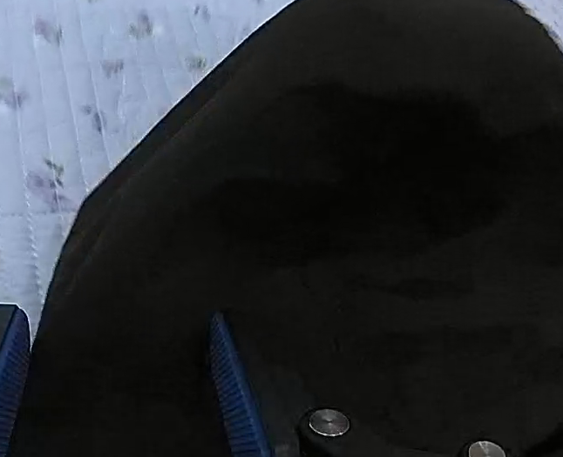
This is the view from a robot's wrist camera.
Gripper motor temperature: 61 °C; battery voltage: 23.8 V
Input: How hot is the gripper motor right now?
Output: The gripper motor is at 61 °C.
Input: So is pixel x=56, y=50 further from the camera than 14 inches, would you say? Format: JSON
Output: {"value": false}
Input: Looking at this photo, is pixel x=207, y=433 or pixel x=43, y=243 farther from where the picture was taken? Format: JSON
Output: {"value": "pixel x=43, y=243"}
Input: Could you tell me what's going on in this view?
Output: A large dark item, which looks like cloth, lies over a pale quilted cover with a faint flower pattern. Parts of a gripper with blue ridged edges and metal fasteners show along the bottom of the picture.
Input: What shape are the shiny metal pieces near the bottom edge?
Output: They are round, like small discs.
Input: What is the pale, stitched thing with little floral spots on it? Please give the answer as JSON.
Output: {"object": "quilted bed cover"}
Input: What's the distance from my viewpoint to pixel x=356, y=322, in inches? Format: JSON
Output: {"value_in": 5.5}
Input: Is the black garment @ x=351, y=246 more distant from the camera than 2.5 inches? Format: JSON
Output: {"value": true}
